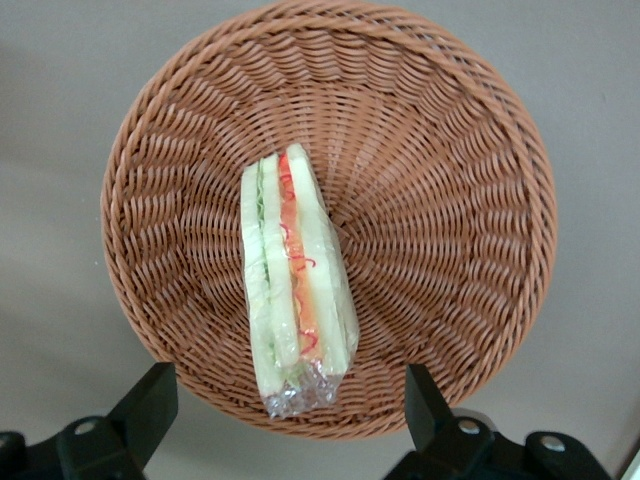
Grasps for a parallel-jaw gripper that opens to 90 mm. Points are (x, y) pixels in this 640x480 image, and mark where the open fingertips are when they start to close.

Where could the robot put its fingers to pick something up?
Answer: [[245, 345], [358, 316]]

